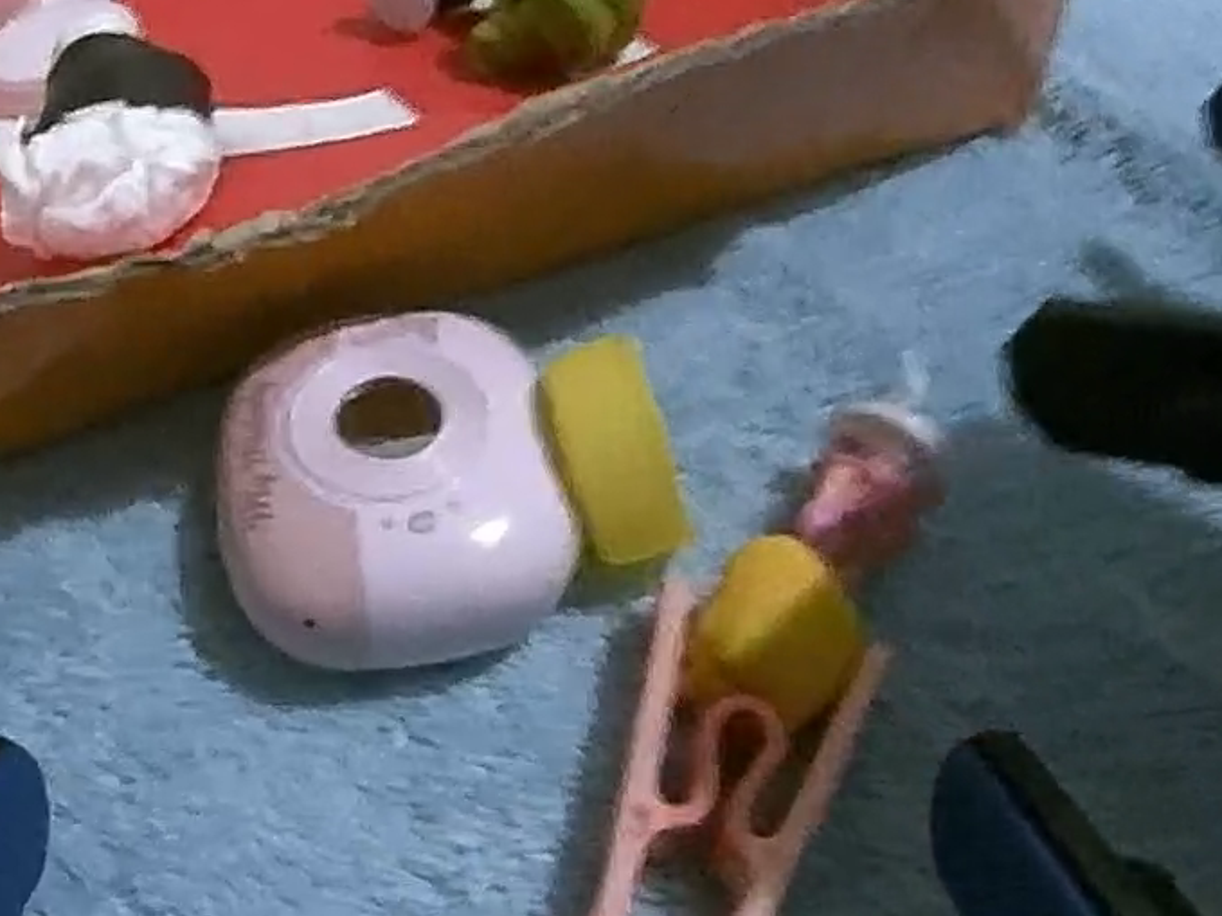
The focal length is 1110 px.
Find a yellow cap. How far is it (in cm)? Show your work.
Pixel: (609, 443)
Endpoints: (577, 348), (647, 562)
Apparent span = √((647 − 577)² + (562 − 348)²) = 225 px
True span ≈ 2.9 cm
Distance from the camera = focal length × true span ÷ apparent span = 1110 × 2.9 ÷ 225 = 14.3 cm
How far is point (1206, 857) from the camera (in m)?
0.12
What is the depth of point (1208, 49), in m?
0.26
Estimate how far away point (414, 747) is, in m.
0.13
